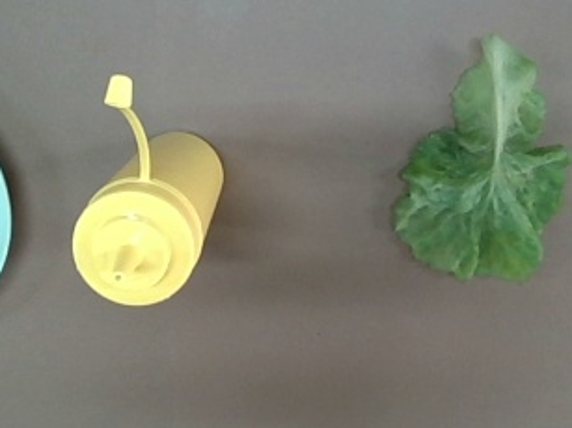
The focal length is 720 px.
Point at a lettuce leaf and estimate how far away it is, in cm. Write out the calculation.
Location: (485, 173)
Edges: (438, 268), (544, 101)
Apparent size = sqrt((544 - 438)^2 + (268 - 101)^2) = 198 px
Real size ≈ 13.8 cm
Depth = focal length * real size / apparent size = 720 * 13.8 / 198 = 50.2 cm
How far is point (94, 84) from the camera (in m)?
0.496
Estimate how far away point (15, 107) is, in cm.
50.1
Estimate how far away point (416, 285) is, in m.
0.538
